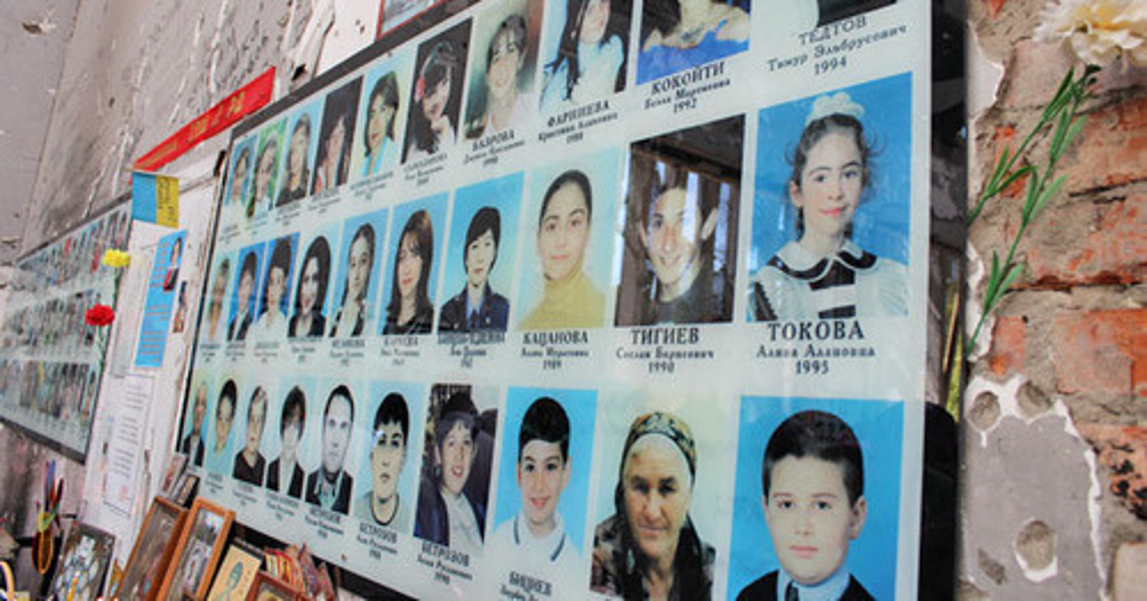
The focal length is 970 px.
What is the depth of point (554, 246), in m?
0.795
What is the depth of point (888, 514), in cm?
55.8
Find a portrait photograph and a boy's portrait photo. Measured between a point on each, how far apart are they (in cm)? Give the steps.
Portrait photograph: pixel (833, 205), depth ≈ 61.4 cm
Boy's portrait photo: pixel (682, 228), depth ≈ 69.5 cm
Offset across the image ≈ 8.7 cm
Depth offset = 69.5 − 61.4 = 8.1 cm
Total distance = √(offset across the image² + depth offset²) = √(8.7² + 8.1²) = 11.9 cm
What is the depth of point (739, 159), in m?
0.669
